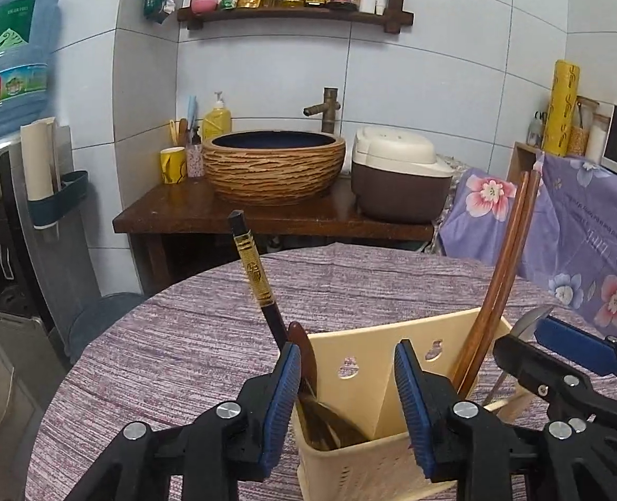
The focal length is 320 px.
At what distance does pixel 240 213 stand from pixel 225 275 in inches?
15.20

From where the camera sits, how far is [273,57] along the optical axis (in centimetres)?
93.4

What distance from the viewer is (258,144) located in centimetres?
94.1

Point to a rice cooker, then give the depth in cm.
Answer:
(400, 178), 62.9 cm

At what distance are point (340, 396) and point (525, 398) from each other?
0.369 ft

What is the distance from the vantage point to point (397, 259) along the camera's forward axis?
543 millimetres

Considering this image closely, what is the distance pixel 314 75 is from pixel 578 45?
3.481 feet

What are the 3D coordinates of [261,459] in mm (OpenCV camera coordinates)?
(-13, 50, 66)

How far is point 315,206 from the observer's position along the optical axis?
2.500 ft

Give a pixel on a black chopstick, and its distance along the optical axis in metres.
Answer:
(255, 272), 0.130 metres

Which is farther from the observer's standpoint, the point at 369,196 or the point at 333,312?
the point at 369,196

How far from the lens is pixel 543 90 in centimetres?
91.3

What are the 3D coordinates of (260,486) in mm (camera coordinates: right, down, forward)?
(-46, 192, 213)

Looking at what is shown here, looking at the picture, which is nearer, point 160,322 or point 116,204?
point 160,322

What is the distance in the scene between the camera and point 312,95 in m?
0.996

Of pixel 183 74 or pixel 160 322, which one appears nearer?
pixel 160 322

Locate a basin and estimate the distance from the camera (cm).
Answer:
[274,167], 68.6 cm

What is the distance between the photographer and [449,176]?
2.088 feet

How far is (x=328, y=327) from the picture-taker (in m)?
0.395

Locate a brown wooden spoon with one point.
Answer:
[302,341]

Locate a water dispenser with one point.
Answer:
(6, 68)

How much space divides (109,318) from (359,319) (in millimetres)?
715

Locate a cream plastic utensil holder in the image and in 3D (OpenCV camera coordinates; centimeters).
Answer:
(363, 472), at (2.3, 10.6, 12.7)
